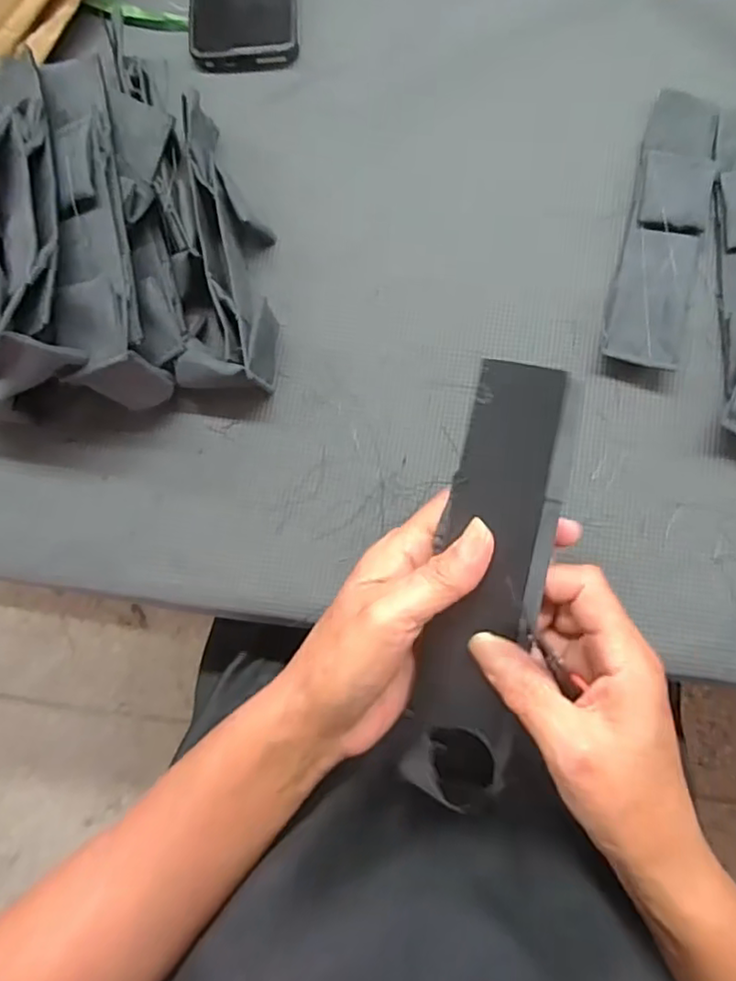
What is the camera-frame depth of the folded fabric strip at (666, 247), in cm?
40.1
